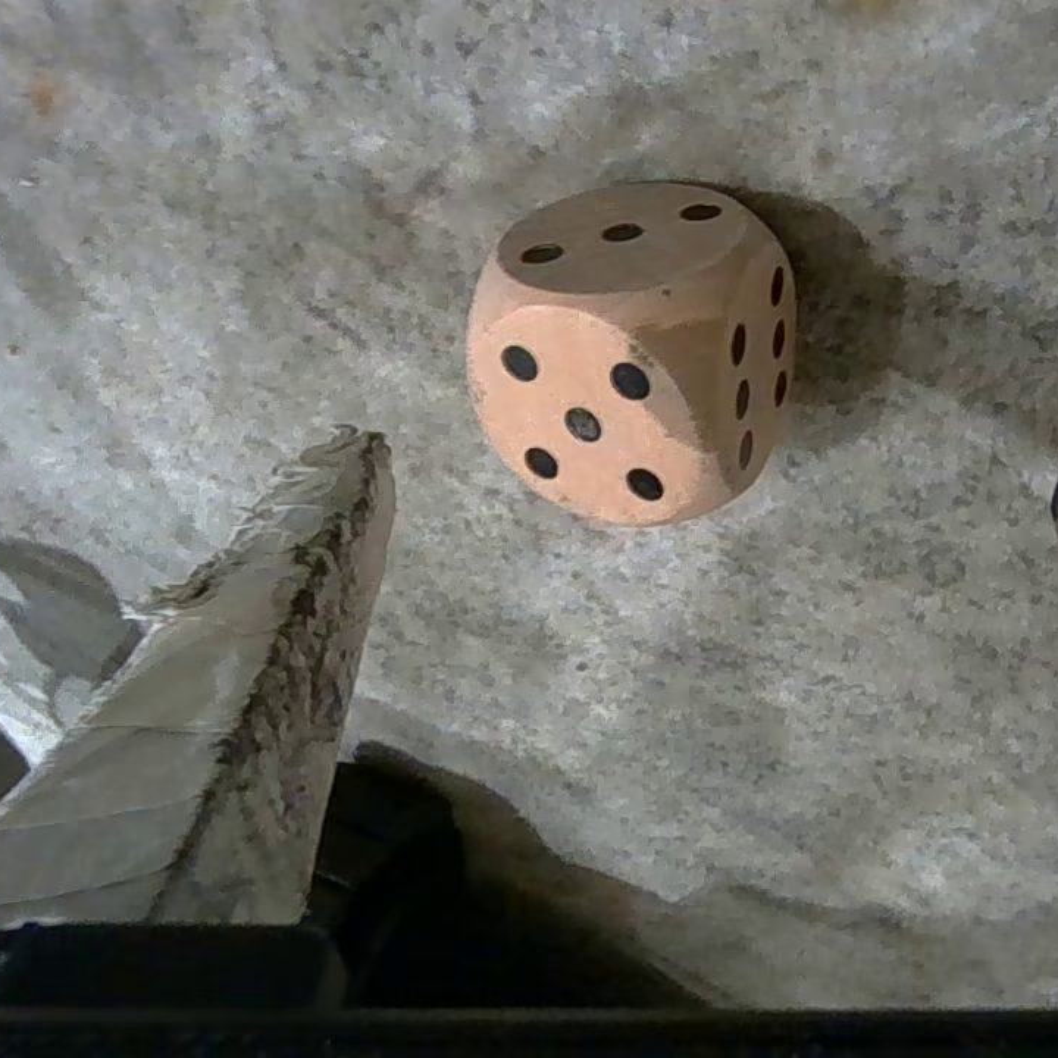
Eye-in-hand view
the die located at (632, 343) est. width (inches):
2.5
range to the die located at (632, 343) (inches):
6.0
